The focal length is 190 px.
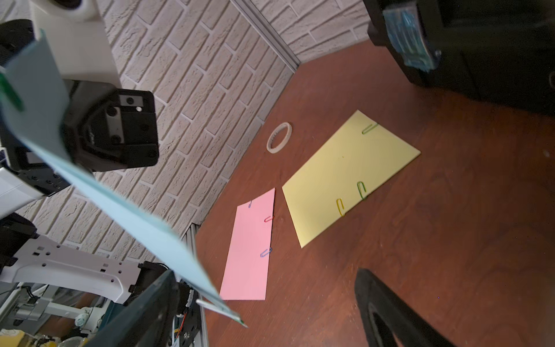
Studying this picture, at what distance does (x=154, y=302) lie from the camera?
7.7 centimetres

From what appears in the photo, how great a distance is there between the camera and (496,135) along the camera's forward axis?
0.193 meters

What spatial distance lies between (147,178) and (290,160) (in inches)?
20.66

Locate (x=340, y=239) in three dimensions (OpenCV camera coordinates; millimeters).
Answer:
(101, 88, 268)

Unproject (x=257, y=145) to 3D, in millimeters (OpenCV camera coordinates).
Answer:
(-34, -77, 642)

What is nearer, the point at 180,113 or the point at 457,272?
the point at 457,272

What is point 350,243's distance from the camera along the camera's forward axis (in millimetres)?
255

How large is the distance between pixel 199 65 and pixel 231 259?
58.7 cm

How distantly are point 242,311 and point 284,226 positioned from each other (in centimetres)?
15.7

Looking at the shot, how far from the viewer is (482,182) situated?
0.185 m

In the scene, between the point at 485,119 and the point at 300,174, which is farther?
the point at 300,174

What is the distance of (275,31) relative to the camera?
70.6cm

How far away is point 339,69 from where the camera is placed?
1.567 ft

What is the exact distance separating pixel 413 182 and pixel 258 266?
11.14 inches

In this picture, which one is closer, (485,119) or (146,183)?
(485,119)

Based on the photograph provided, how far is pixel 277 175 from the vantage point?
0.465 metres

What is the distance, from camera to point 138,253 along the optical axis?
0.726m
